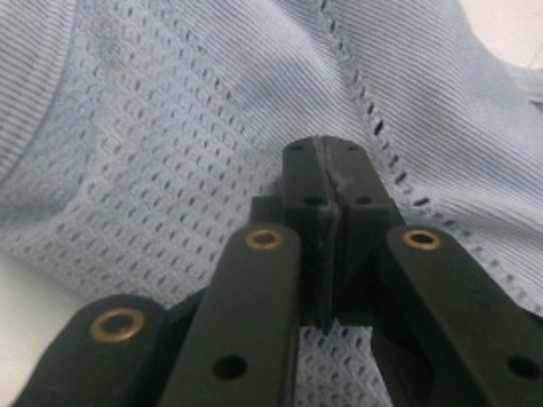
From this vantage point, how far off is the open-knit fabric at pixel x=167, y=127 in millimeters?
106 millimetres from the camera.
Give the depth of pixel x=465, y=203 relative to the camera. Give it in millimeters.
Approximately 109 millimetres.
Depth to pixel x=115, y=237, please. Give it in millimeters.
Looks like 98 millimetres.
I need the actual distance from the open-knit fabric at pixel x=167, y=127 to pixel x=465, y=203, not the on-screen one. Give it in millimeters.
Close to 77 millimetres.
